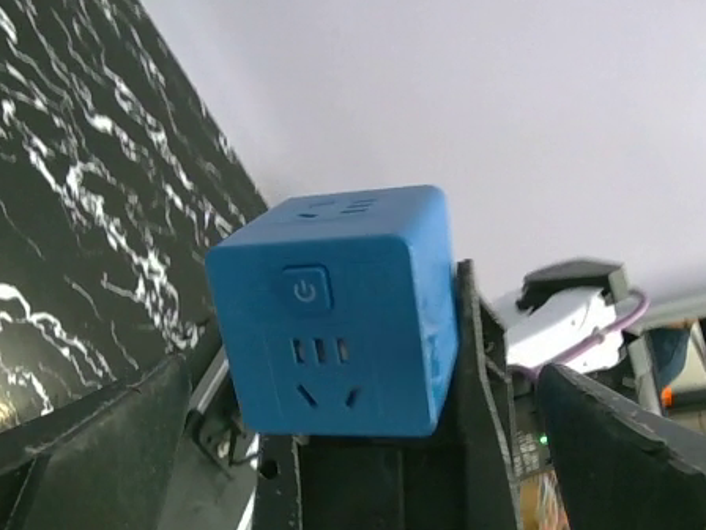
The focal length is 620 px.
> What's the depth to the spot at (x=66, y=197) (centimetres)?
It's roughly 57.8 centimetres from the lens.
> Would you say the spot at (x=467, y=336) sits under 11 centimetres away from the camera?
No
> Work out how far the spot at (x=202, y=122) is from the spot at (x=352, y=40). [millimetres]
Somewhere around 214 millimetres.
